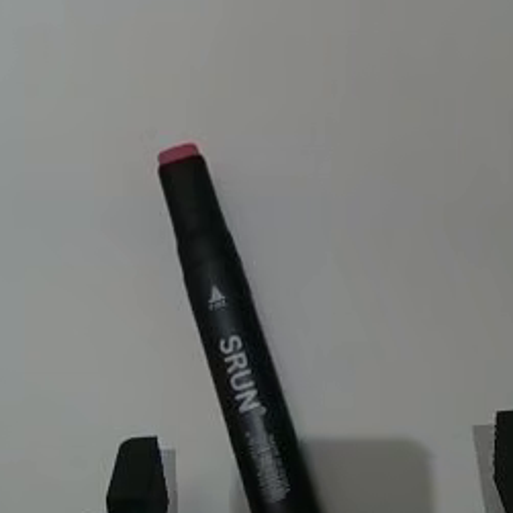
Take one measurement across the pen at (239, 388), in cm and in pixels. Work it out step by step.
Actual size ≈ 1.4 cm
Endpoints: (218, 395), (276, 377)
Size in the image = √((276 − 218)² + (395 − 377)²) = 61 px
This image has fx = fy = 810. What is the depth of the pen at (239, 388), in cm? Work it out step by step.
Depth = focal length × actual size / size in the image = 810 × 1.4 / 61 = 18.6 cm
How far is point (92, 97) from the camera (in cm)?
24.0
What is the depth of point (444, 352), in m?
0.199
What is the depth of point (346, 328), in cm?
20.3
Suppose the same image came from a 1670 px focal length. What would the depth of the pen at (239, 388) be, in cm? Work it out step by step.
Depth = focal length × actual size / size in the image = 1670 × 1.4 / 61 = 38.3 cm
